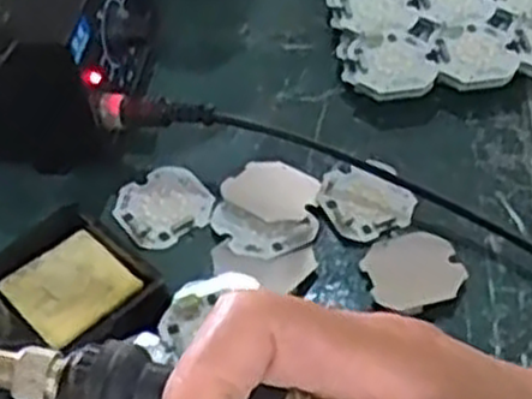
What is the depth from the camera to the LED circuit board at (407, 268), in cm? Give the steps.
Edges: (373, 300), (464, 266)
Actual span parallel to the image plane: about 4.8 cm
Span in pixels = sqrt((464 - 373)^2 + (300 - 266)^2) = 97 px
Focal length: about 910 px
Distance from the camera = focal length * actual span / span in pixels = 910 * 4.8 / 97 = 45.0 cm
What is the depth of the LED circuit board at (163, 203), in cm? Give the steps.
Edges: (123, 230), (203, 184)
Actual span parallel to the image plane: about 4.8 cm
Span in pixels = sqrt((203 - 123)^2 + (230 - 184)^2) = 92 px
Distance from the camera = focal length * actual span / span in pixels = 910 * 4.8 / 92 = 47.5 cm
